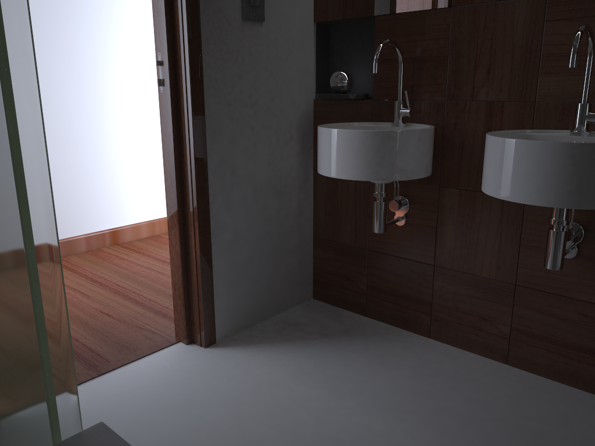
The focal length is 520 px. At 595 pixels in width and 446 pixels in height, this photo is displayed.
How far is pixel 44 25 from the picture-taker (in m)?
2.88

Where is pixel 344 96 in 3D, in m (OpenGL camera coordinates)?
(0.19, 0.51, -2.07)

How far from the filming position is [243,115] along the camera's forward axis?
2001 millimetres

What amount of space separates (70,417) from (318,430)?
2.90 ft

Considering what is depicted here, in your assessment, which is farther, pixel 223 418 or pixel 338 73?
pixel 338 73

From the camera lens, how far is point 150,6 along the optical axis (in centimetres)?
334

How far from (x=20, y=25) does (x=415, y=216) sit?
5.29 ft

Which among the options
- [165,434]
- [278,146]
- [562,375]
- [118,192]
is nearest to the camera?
[165,434]

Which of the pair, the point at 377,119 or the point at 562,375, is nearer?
the point at 562,375

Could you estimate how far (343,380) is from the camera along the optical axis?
182 centimetres

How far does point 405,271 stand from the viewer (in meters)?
2.13

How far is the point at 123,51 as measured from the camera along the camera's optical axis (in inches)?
128

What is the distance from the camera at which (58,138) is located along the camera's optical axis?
10.00 feet

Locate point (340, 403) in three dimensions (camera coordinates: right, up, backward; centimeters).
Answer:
(14, -59, -168)

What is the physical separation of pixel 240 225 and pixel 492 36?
1.14 meters

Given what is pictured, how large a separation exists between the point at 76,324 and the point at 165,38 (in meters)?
1.29

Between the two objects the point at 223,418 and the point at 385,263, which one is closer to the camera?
the point at 223,418

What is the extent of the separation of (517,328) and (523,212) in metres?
0.43

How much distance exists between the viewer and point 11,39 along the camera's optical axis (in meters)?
0.69

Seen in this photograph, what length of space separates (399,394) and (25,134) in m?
1.43

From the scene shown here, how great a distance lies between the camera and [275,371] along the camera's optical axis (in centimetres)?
188

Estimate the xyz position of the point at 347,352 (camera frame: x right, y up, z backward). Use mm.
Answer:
(196, -507, -2010)

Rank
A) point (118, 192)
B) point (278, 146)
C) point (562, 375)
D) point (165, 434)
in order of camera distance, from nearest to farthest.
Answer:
point (165, 434) → point (562, 375) → point (278, 146) → point (118, 192)
